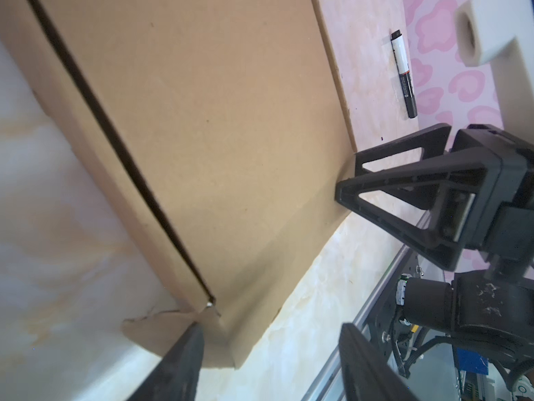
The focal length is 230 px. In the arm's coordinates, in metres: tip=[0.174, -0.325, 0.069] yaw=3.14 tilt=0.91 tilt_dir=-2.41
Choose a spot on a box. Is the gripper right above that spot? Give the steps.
Box: at (199, 142)
Going straight down, the gripper lands at: (250, 329)
Gap right in the picture ≈ -0.028 m
Gap up in the picture ≈ 0.073 m
Picture right, in the arm's axes = (cos(yaw), sin(yaw)) = (cos(3.14), sin(3.14)) = (-1.000, 0.002)
Picture up, in the arm's axes = (-sin(yaw), cos(yaw)) = (-0.002, -1.000)
Move = gap right * picture right + gap up * picture up = -0.028 * (-1.000, 0.002) + 0.073 * (-0.002, -1.000) = (0.028, -0.073) m
New position = tip + move = (0.174, -0.325) + (0.028, -0.073) = (0.202, -0.398) m
Length of the move = sqrt(0.028^2 + (-0.073)^2) = 0.078 m
Lined up (within 0.02 m)? 0.078 >= 0.02, so no
